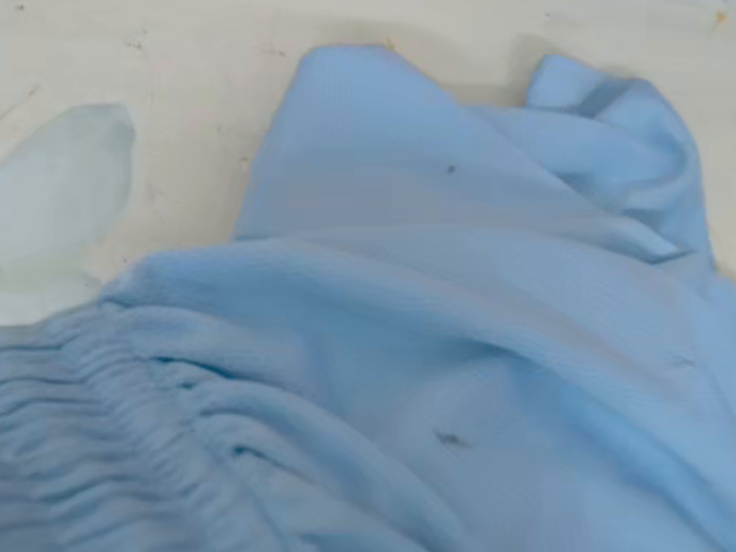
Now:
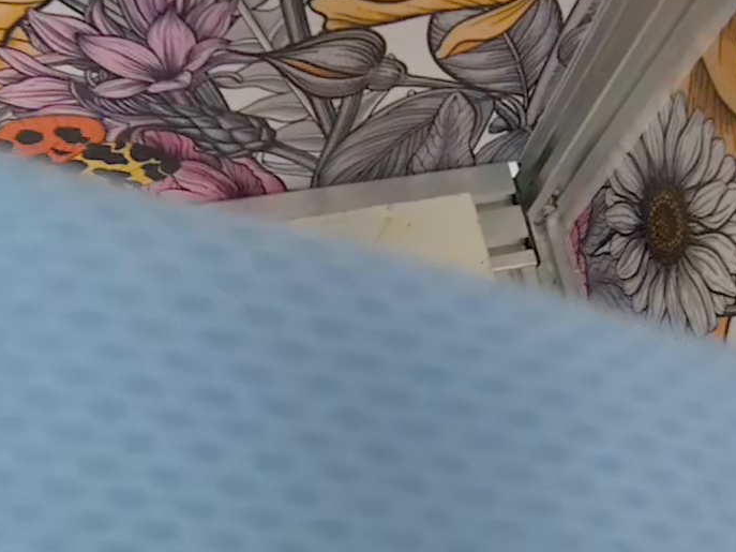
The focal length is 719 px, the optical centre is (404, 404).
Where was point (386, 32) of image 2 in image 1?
out of view
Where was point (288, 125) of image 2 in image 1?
out of view
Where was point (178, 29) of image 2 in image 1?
out of view
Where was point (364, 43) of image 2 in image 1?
out of view
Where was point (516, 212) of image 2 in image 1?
out of view
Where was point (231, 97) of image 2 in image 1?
out of view
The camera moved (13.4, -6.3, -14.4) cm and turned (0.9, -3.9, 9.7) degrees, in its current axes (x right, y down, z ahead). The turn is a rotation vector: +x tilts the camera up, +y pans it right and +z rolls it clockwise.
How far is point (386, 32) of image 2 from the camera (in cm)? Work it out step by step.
In image 1: out of view, so can't triangulate
Depth by eye: about 34.3 cm
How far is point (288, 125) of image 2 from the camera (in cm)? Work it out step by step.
In image 1: out of view, so can't triangulate
Depth by eye: about 39.2 cm
